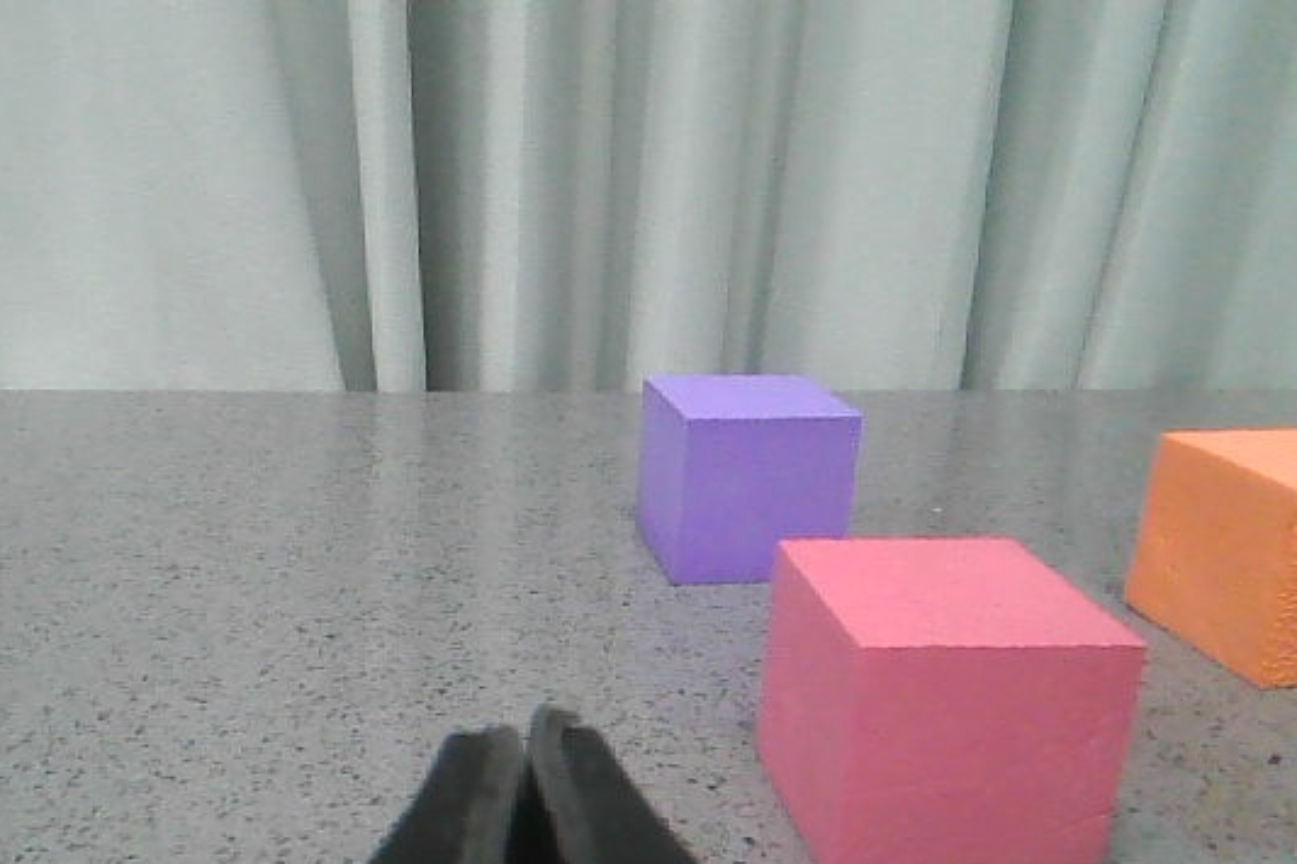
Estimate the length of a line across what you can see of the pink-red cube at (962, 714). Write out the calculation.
True span: about 8.4 cm
Endpoints: (760, 714), (1132, 714)
Span in the image = 1132 - 760 = 372 px
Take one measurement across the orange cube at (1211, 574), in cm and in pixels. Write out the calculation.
True span: about 6.9 cm
Endpoints: (1211, 432), (1211, 655)
Span in the image = 655 - 432 = 223 px
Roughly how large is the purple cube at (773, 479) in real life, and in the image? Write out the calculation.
True span: about 7.9 cm
Endpoints: (638, 479), (852, 479)
Span in the image = 852 - 638 = 214 px
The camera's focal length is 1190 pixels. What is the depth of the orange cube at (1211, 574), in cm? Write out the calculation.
Distance from the camera = focal length * true span / span in the image = 1190 * 6.9 / 223 = 36.8 cm
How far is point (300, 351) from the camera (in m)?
0.646
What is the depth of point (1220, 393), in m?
0.696
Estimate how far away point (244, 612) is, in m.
0.384
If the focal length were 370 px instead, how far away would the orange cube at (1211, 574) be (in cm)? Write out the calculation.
Distance from the camera = focal length * true span / span in the image = 370 * 6.9 / 223 = 11.4 cm
